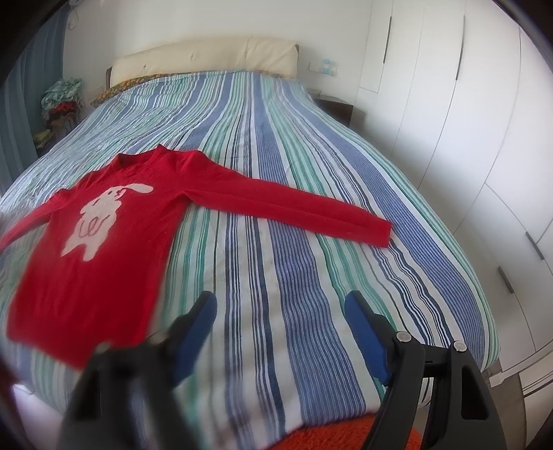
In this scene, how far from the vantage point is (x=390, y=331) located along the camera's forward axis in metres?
0.07

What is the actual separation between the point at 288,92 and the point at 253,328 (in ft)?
4.71

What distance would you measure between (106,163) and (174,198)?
0.38 metres

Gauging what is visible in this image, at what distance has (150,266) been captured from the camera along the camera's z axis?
238 millimetres

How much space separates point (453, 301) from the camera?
0.20 metres

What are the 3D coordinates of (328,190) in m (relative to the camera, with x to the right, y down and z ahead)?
(0.093, -0.088, 0.392)

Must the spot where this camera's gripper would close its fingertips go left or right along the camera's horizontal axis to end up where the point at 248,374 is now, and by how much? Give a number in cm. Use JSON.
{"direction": "left", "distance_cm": 2.9}

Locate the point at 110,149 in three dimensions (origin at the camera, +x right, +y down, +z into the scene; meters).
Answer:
(-0.605, -0.315, 0.535)

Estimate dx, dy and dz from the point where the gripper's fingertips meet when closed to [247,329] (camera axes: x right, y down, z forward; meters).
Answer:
(-0.033, 0.057, 0.073)

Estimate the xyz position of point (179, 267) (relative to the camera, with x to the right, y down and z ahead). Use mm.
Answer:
(-126, 38, 249)

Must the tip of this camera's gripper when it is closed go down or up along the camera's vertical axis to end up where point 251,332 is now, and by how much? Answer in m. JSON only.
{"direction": "down", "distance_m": 0.059}

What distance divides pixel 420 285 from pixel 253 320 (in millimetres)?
220

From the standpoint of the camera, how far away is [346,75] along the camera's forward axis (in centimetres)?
153.8

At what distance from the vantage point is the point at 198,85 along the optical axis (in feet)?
3.77

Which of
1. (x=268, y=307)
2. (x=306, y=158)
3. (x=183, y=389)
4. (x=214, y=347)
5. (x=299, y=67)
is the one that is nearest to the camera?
(x=183, y=389)

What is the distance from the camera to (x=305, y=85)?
5.239ft

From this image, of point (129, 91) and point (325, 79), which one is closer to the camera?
point (129, 91)

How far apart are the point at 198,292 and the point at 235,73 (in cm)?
164.6

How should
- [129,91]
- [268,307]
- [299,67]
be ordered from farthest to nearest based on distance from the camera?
[299,67], [129,91], [268,307]

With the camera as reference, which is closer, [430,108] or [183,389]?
[183,389]

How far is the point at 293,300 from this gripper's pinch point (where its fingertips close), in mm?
109

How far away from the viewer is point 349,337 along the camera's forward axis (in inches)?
7.49

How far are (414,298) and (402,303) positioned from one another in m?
0.02

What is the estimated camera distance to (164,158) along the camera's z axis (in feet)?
1.38

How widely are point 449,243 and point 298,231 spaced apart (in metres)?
0.26

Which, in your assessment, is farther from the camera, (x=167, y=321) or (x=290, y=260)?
(x=290, y=260)

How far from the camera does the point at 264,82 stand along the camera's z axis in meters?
1.21
